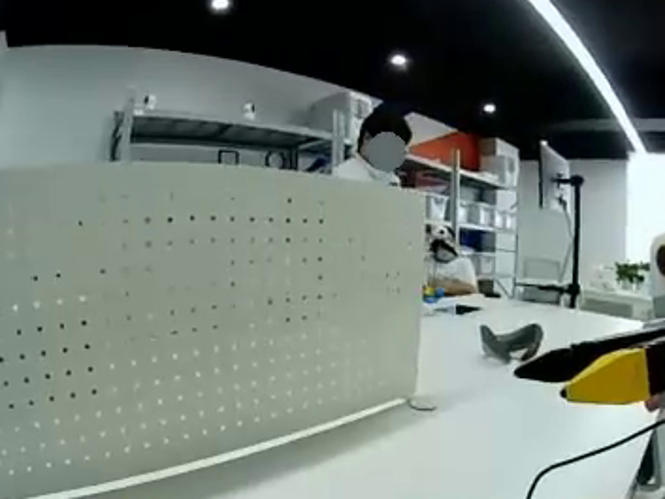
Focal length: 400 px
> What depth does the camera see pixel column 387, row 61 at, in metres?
3.762 m
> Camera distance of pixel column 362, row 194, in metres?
0.590 m
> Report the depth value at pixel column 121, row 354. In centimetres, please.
38.3 cm
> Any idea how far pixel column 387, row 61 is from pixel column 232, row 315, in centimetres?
393.0 cm
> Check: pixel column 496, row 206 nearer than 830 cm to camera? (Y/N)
Y
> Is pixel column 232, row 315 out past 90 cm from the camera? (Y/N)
N
